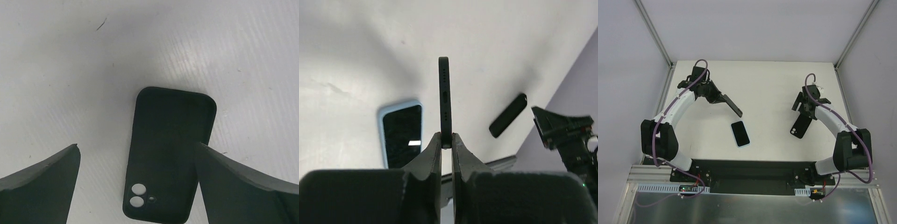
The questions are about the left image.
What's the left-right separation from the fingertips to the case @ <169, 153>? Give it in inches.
1.3 in to the right
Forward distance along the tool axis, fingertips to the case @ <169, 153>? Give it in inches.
1.3 in
